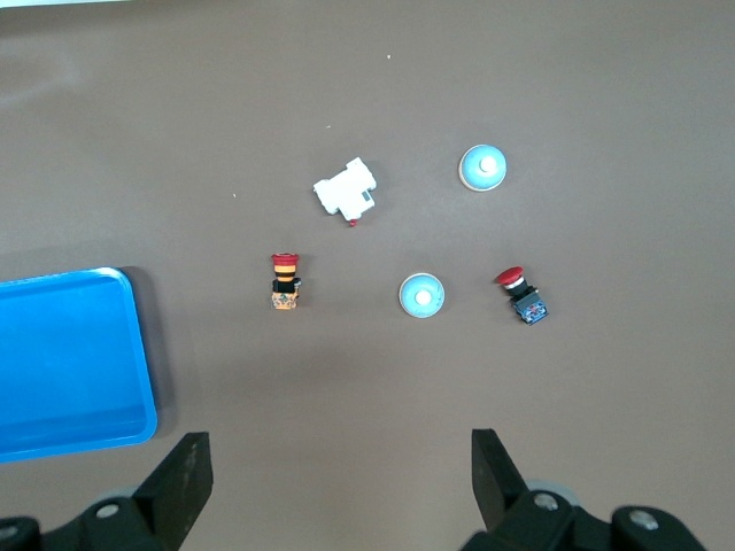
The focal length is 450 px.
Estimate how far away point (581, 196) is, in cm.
62.6
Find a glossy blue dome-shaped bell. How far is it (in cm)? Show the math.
Pixel: (484, 167)
Edge pixels: (459, 168), (505, 168)
Size in pixels = 505 − 459 = 46 px
Physical size ≈ 6.1 cm
Distance = focal length × physical size ÷ size in pixels = 450 × 6.1 ÷ 46 = 59.7 cm
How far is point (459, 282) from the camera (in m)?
0.643
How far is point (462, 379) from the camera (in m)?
0.655
